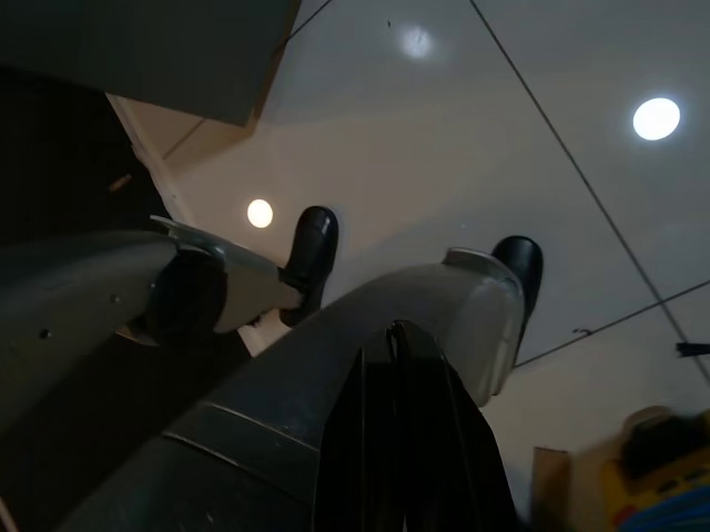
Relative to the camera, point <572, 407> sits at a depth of 0.59 metres.
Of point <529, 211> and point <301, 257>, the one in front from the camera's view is point <529, 211>.
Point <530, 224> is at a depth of 0.58 metres.
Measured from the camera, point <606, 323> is 0.56 metres away.
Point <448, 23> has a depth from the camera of 0.57 metres.
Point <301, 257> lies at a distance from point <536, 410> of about 0.40 metres.
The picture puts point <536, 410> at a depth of 0.62 metres.
